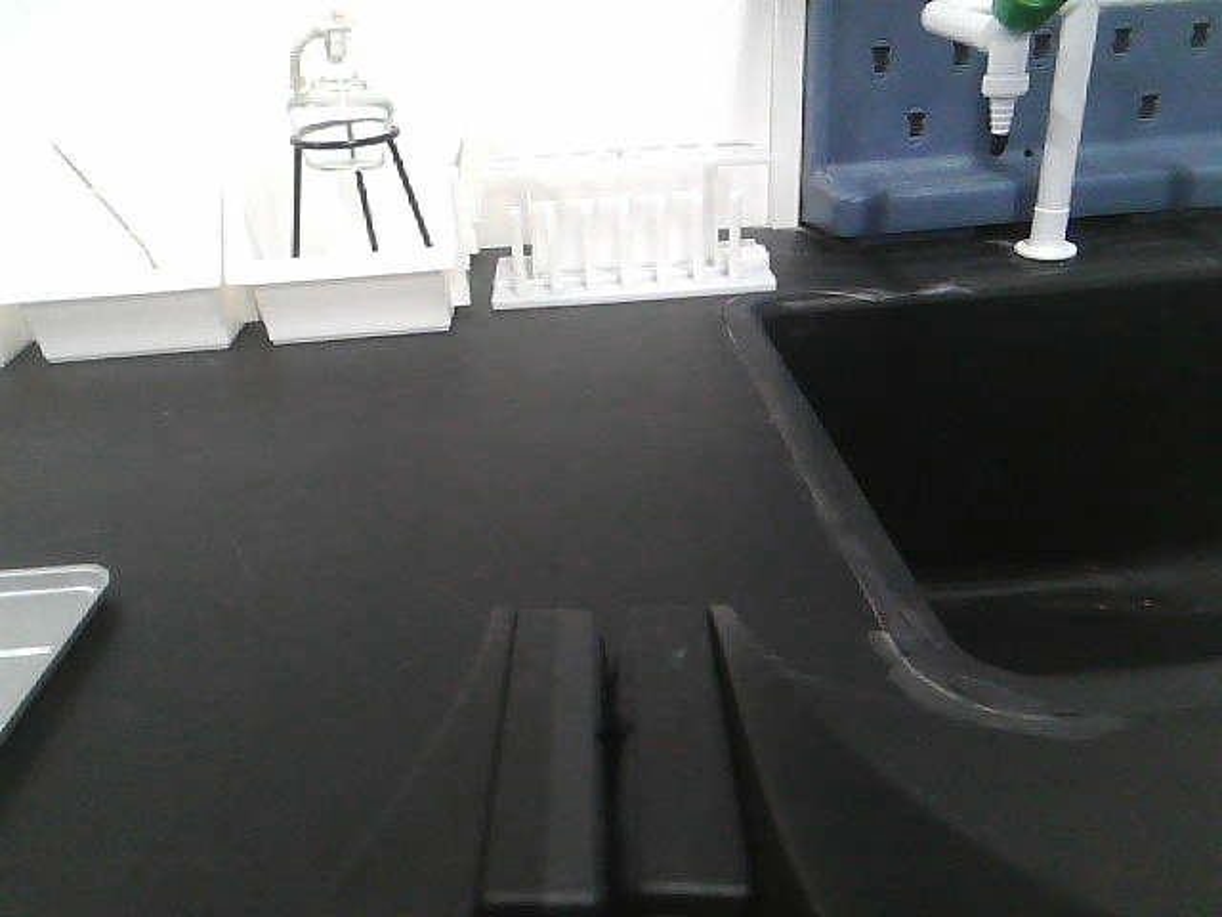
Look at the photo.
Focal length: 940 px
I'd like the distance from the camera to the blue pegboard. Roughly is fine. 838 mm.
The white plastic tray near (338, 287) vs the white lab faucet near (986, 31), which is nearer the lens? The white lab faucet.
